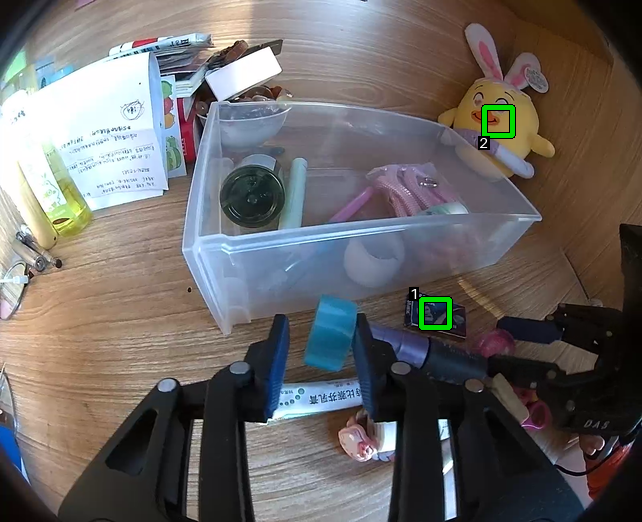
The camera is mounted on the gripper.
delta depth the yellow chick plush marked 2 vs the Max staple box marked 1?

It's 93 millimetres farther away.

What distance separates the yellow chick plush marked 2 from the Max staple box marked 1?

About 315 millimetres apart.

